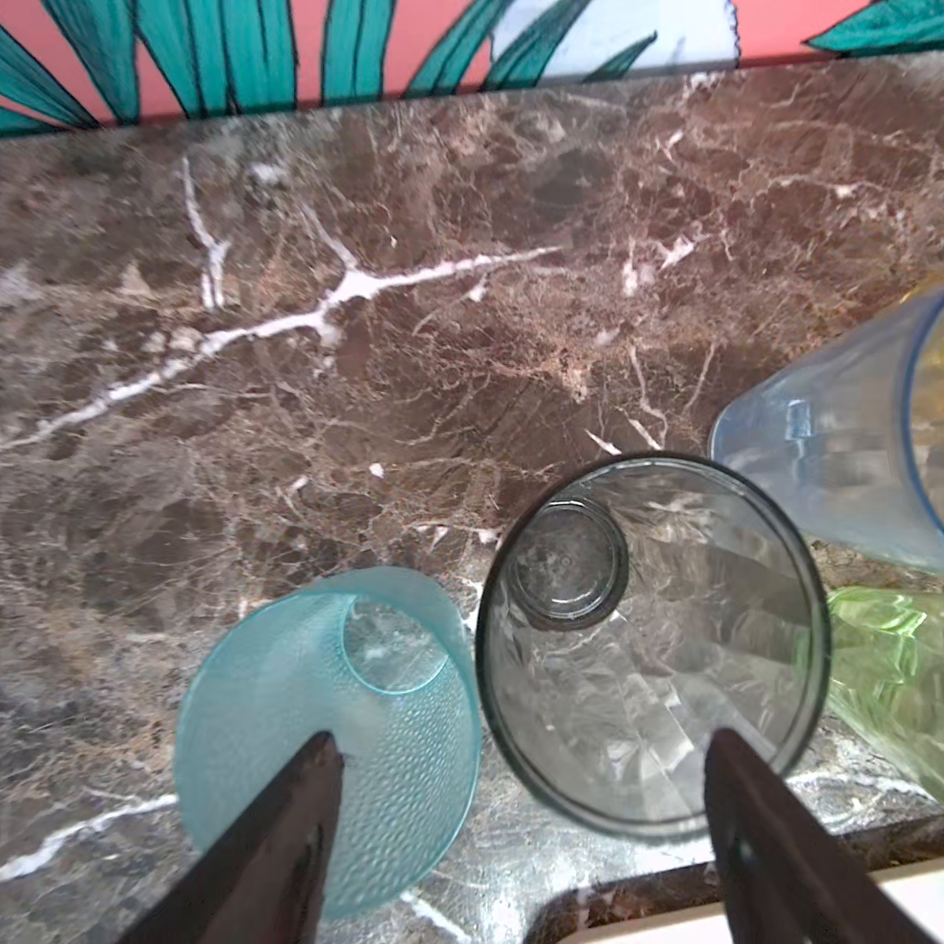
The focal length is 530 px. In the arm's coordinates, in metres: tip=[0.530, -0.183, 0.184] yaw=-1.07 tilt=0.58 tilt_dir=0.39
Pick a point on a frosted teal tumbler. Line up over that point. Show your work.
Frosted teal tumbler: pixel (389, 637)
Where the gripper would land: (512, 702)
Gap right in the picture ≈ -0.051 m
Gap up in the picture ≈ -0.013 m, after correcting for the viewing angle (in raw pixels, the point is above the landing spot)
Picture right, in the arm's axes = (cos(yaw), sin(yaw)) = (cos(-1.07), sin(-1.07)) = (0.480, -0.877)
Picture up, in the arm's axes = (-sin(yaw), cos(yaw)) = (0.877, 0.480)
Move = gap right * picture right + gap up * picture up = -0.051 * (0.480, -0.877) + (-0.013) * (0.877, 0.480) = (-0.036, 0.038) m
New position = tip + move = (0.530, -0.183) + (-0.036, 0.038) = (0.494, -0.145) m
Distance to move = sqrt((-0.036)^2 + 0.038^2) = 0.052 m
Lined up already (within 0.02 m)? 0.052 >= 0.02, so no
